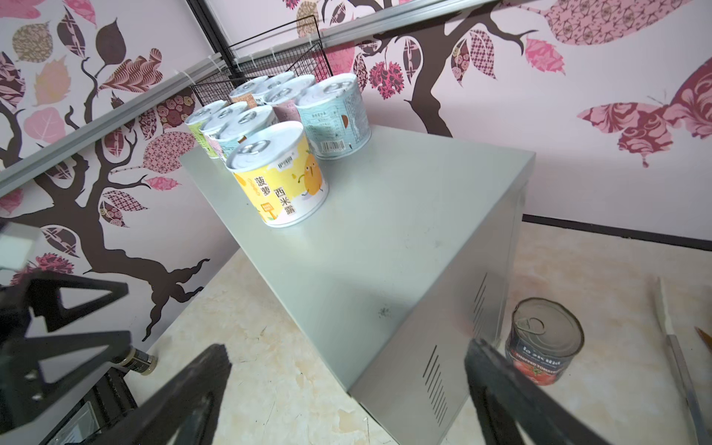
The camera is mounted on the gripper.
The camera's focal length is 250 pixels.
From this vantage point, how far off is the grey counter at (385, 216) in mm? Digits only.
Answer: 199
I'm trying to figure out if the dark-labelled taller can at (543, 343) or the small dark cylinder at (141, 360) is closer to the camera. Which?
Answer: dark-labelled taller can
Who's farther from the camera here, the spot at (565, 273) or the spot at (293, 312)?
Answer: spot at (565, 273)
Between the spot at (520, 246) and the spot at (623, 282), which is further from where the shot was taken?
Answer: spot at (520, 246)
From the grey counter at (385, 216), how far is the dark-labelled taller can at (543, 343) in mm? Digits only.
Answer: 286
